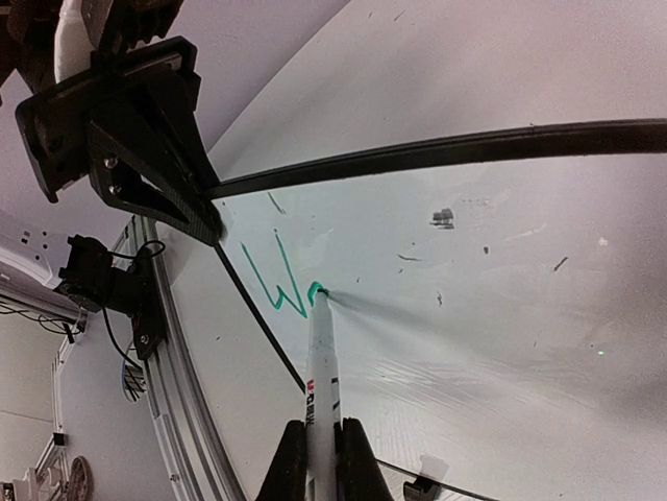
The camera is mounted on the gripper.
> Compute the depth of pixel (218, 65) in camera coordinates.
52.5 centimeters
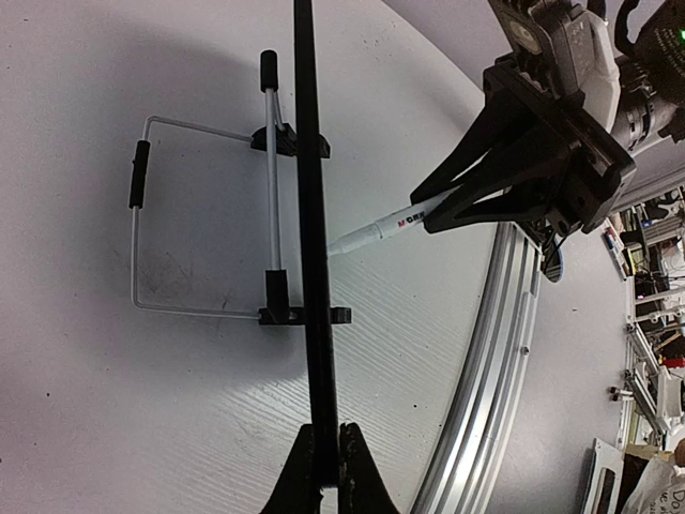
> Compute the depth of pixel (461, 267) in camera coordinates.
41.0 centimeters
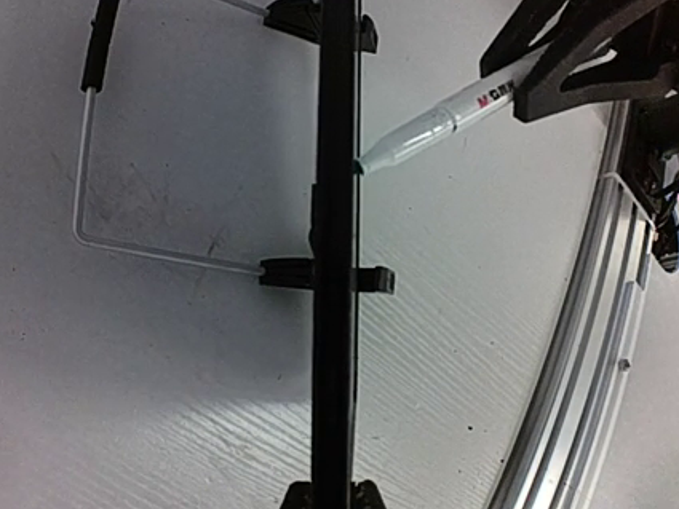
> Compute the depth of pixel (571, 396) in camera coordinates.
38.6 centimeters
